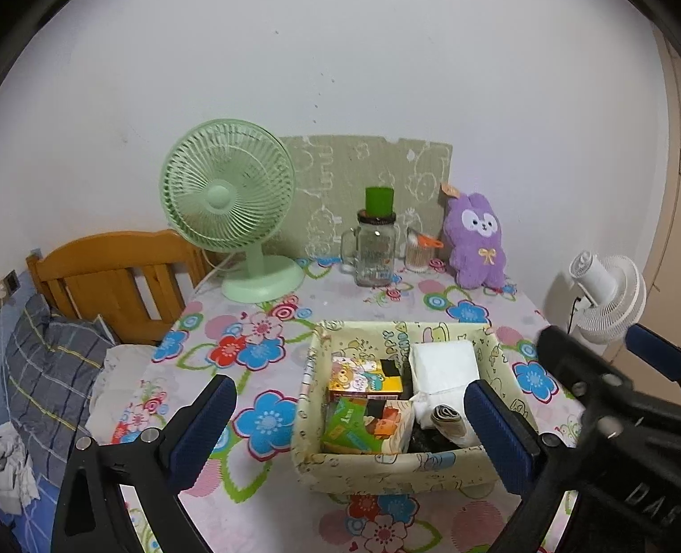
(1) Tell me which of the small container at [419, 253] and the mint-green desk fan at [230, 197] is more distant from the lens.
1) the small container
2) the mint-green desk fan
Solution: 1) the small container
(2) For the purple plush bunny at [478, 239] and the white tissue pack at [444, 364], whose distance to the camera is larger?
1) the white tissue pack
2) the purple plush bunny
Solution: 2) the purple plush bunny
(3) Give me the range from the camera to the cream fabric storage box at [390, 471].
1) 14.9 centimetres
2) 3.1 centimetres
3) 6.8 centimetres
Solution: 1) 14.9 centimetres
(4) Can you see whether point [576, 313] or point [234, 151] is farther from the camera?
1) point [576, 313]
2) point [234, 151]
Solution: 1) point [576, 313]
